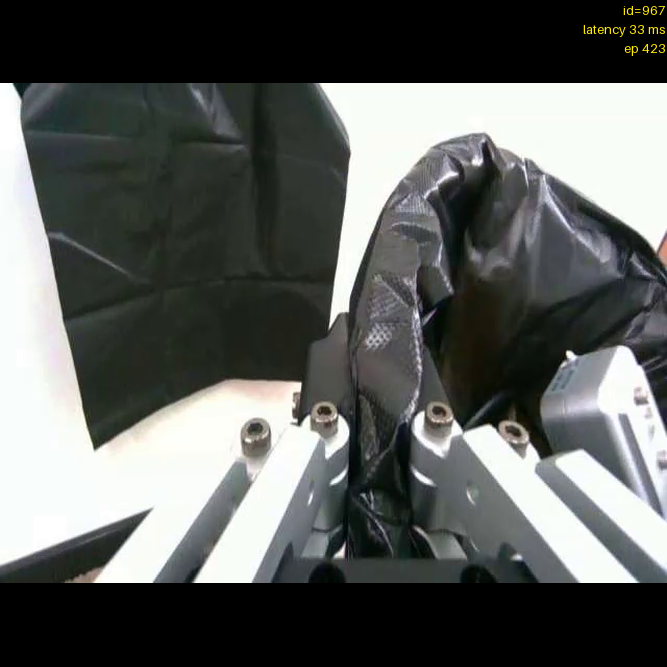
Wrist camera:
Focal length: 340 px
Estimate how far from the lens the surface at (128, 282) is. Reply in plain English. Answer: 0.336 m or so.
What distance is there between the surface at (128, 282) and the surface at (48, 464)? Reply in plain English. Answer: ~0.213 m
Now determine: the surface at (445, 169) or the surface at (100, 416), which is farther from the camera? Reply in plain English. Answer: The surface at (100, 416) is farther.
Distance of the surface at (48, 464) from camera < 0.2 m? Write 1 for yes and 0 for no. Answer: 0
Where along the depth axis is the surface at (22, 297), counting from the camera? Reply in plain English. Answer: Its depth is about 0.325 m.
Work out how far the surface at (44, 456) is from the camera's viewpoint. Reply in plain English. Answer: 0.390 m, roughly.
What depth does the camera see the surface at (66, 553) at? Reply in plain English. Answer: About 0.446 m.
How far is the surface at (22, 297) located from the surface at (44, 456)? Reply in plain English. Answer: Roughly 0.154 m.
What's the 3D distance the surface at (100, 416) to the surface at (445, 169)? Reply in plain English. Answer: Close to 0.386 m.
